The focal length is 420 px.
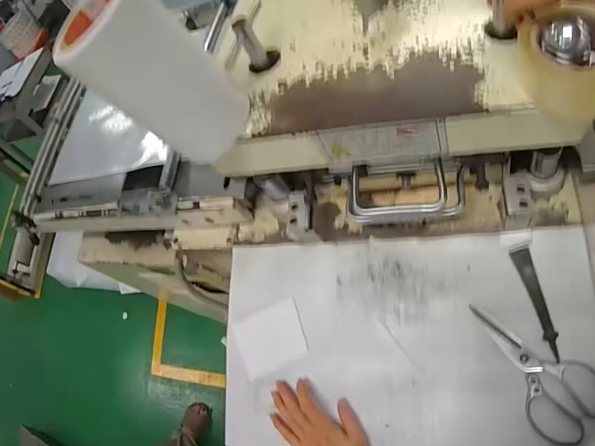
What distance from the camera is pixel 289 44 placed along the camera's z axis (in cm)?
47.2

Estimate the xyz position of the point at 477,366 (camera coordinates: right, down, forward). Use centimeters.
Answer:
(20.1, 17.6, 44.5)

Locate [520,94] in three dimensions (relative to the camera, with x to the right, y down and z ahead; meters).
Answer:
(0.200, -0.117, 0.330)

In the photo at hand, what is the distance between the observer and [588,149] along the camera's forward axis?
0.42 metres

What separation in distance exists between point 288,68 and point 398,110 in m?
0.15

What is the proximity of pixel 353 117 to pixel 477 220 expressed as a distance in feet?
0.81

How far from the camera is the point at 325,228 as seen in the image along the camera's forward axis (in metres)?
0.60

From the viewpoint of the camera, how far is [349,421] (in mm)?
473

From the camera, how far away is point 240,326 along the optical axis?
0.59 m

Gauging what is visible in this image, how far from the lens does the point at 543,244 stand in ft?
1.52

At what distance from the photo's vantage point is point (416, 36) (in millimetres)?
404

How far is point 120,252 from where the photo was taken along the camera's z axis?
2.956ft

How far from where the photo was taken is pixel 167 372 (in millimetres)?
1771

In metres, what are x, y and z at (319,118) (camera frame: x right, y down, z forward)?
(0.020, -0.102, 0.405)
